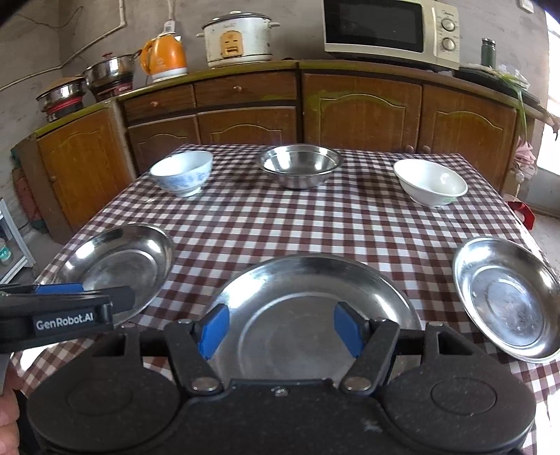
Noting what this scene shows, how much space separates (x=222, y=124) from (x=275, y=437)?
0.95 metres

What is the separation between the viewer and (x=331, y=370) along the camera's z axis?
215 mm

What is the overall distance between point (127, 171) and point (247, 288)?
1072 mm

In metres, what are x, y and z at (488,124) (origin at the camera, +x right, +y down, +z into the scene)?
(0.673, -0.391, 0.575)

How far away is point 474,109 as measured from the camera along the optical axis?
1.858 feet

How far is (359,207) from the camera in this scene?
42.9 centimetres

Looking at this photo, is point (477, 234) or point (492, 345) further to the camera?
point (477, 234)

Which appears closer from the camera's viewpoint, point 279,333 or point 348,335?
point 348,335

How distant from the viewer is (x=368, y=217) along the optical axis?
0.40 m

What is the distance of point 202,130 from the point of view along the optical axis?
2.844 feet

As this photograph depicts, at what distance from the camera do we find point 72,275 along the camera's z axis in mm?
307

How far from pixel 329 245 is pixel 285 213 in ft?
0.34

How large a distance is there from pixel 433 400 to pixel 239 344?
0.731ft

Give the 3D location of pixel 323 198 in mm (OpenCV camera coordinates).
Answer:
(74, -82, 452)

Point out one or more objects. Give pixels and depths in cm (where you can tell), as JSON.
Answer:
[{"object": "steel plate", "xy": [508, 298]}, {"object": "cabinets", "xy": [245, 105], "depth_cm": 78.4}]

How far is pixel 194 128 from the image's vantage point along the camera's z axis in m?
0.86

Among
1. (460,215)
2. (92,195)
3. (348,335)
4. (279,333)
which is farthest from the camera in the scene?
(92,195)

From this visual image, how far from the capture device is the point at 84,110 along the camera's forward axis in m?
0.75
